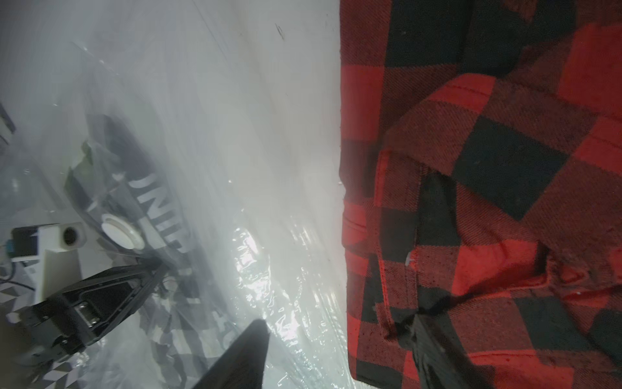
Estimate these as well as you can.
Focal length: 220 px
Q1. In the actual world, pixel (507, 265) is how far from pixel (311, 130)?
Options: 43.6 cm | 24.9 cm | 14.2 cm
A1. 14.2 cm

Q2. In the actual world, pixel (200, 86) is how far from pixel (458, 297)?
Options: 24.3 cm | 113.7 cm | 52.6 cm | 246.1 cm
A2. 24.3 cm

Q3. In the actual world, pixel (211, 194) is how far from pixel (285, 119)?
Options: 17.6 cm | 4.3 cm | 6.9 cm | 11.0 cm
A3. 11.0 cm

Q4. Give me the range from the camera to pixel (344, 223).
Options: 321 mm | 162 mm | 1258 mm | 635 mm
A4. 162 mm

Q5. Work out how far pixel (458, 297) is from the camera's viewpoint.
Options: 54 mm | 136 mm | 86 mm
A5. 136 mm

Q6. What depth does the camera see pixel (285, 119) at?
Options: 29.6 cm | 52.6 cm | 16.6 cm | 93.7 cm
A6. 16.6 cm

